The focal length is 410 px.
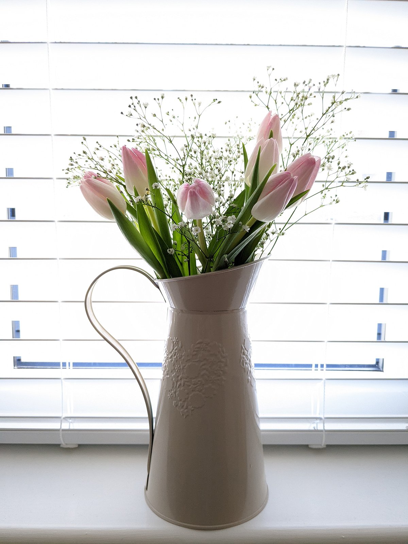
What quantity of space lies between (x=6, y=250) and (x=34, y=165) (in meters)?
0.17

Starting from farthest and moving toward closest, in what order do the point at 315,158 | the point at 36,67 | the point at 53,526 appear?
the point at 36,67, the point at 53,526, the point at 315,158

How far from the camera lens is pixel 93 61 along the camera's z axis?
727 millimetres

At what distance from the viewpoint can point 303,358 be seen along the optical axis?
0.80 m

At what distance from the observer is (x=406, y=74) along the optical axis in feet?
2.45

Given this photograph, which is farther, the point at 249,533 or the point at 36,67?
the point at 36,67

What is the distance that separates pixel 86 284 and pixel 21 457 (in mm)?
364

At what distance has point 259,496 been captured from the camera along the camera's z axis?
1.98 ft

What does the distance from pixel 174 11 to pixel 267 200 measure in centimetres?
47

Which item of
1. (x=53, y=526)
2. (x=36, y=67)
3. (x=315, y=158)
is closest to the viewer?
(x=315, y=158)

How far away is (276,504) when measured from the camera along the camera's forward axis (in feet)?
2.17

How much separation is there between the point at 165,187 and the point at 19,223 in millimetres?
358

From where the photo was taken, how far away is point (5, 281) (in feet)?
2.54

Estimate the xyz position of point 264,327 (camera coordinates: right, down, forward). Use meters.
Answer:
(0.12, 0.11, 0.80)

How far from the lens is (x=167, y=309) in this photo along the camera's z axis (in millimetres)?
596

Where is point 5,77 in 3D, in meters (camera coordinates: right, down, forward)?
(-0.36, -0.35, 0.73)

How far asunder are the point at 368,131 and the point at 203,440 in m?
0.62

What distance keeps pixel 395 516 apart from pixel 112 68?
2.92 ft

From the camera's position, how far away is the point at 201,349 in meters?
0.55

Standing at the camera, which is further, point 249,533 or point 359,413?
point 359,413

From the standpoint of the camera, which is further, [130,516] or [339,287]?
[339,287]

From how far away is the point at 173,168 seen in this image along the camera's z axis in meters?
0.66

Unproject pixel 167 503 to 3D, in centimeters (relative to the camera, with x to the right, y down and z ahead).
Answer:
(-5, 33, 59)
